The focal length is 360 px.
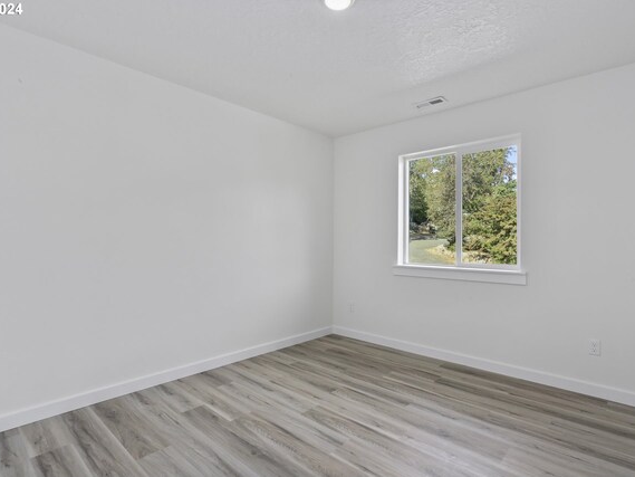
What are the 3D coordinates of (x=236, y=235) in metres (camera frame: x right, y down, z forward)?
(-0.77, -0.03, 3.45)

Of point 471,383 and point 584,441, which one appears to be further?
point 471,383

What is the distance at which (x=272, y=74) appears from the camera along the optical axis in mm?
2794

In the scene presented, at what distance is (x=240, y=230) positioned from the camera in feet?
11.5

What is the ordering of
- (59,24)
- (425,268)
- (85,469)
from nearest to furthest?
(85,469) < (59,24) < (425,268)

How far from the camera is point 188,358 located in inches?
122

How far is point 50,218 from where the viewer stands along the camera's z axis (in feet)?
7.86

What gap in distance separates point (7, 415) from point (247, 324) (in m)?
1.78

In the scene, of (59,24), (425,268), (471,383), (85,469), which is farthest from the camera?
(425,268)

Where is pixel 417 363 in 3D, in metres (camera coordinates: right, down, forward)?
(0.95, 1.17, 3.36)

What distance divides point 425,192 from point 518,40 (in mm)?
1721

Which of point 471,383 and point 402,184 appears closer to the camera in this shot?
point 471,383

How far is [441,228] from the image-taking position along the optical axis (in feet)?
11.9

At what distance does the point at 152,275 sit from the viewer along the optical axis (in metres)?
2.86

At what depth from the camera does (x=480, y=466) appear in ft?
5.99

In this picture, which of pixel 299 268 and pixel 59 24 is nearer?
pixel 59 24

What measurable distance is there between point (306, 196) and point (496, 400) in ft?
8.85

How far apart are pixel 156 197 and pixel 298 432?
2.02m

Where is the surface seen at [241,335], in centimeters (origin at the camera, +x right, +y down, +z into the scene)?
(-73, 93, 350)

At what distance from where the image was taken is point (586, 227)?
268 centimetres

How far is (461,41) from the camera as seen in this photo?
2291mm

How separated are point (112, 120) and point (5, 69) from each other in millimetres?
604

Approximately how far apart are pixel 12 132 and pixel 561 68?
12.2 feet
